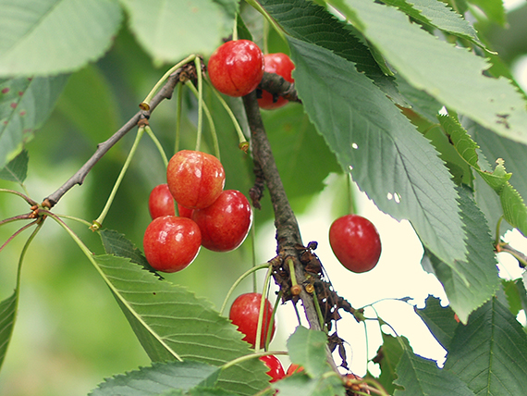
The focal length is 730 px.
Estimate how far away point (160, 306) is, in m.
0.250
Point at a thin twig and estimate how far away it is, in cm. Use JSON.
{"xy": [115, 139], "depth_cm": 26.7}
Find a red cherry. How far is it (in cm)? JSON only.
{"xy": [225, 221], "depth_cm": 27.7}
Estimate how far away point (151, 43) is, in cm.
16.4
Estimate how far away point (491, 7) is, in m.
0.376
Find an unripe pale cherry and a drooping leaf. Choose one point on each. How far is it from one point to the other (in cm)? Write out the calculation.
Unripe pale cherry: pixel (195, 179), depth ≈ 26.1 cm
Drooping leaf: pixel (380, 147), depth ≈ 23.7 cm
Gap across the image ≈ 6.3 cm
Depth gap = 26.1 - 23.7 = 2.4 cm
Straight-line distance = √(gap across the image² + depth gap²) = √(6.3² + 2.4²) = 6.7 cm
